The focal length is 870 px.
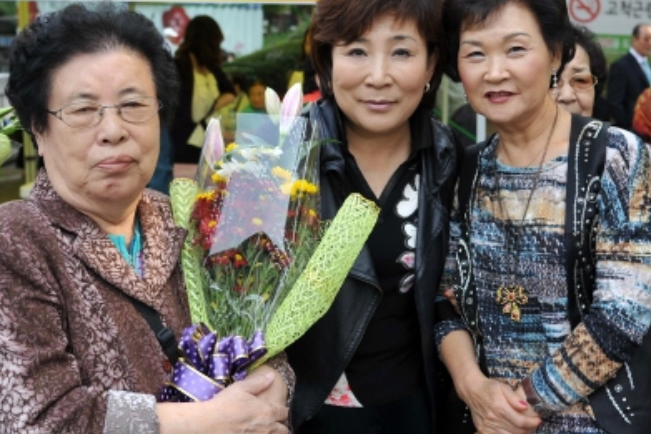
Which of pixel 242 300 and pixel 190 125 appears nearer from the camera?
pixel 242 300

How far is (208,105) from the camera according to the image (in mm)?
6299

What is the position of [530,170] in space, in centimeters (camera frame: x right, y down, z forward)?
(48, -11, 205)

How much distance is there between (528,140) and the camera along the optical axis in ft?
6.85

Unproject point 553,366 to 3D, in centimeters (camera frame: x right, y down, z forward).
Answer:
(51, 34, 195)

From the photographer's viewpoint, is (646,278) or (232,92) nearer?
(646,278)

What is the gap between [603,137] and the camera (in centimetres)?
201

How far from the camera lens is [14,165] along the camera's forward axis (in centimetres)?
1136

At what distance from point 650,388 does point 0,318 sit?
1.41m

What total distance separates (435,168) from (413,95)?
221 millimetres

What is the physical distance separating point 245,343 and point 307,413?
0.53 metres

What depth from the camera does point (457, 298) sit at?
2.23 meters

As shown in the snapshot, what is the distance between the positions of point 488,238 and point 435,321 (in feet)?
0.97

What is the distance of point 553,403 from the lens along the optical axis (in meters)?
1.95

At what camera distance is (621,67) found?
8.21m

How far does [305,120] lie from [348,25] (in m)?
0.31

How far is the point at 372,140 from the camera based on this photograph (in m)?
2.35

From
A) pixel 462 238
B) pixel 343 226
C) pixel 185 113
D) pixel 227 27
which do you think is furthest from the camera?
pixel 227 27

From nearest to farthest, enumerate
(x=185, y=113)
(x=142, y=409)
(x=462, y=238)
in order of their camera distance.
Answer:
(x=142, y=409)
(x=462, y=238)
(x=185, y=113)

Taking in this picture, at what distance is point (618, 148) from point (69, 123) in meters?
1.20

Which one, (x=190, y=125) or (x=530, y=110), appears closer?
(x=530, y=110)

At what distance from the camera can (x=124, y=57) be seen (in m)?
1.69

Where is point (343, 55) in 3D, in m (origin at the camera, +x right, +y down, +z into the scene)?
(0.05, -0.41, 2.21)
